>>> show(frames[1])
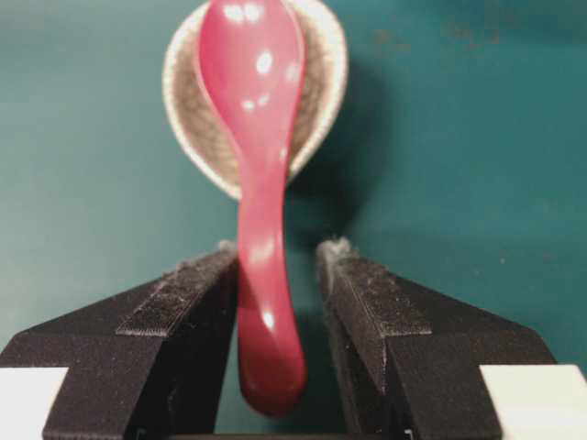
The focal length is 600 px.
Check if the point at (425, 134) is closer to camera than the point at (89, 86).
Yes
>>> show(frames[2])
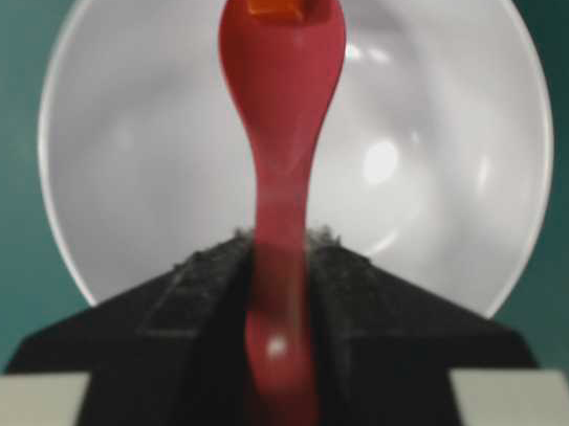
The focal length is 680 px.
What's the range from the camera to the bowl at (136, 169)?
245 mm
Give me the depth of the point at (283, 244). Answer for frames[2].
155 mm
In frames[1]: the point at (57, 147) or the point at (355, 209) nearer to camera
The point at (355, 209)
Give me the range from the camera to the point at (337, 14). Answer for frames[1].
254 mm
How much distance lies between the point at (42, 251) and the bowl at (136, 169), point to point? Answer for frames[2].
78 mm
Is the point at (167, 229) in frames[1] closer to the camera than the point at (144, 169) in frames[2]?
Yes
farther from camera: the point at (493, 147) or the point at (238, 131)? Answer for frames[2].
The point at (238, 131)
